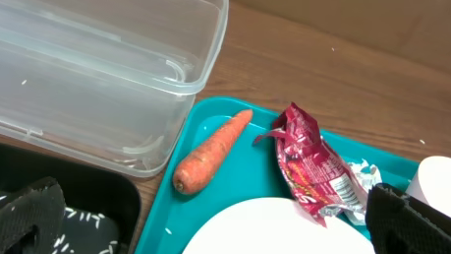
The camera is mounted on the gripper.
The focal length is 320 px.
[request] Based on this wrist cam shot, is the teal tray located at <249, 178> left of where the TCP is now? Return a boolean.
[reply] false
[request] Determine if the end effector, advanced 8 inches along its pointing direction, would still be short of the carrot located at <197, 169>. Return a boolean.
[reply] false
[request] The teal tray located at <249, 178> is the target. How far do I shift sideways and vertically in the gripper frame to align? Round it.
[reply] 0.03 meters right, 0.14 meters down
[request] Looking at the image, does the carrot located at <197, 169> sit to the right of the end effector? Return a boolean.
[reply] false
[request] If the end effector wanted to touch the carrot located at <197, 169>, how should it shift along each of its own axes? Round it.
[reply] 0.01 meters left, 0.10 meters down, 0.13 meters forward
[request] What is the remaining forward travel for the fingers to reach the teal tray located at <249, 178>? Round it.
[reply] 0.16 meters
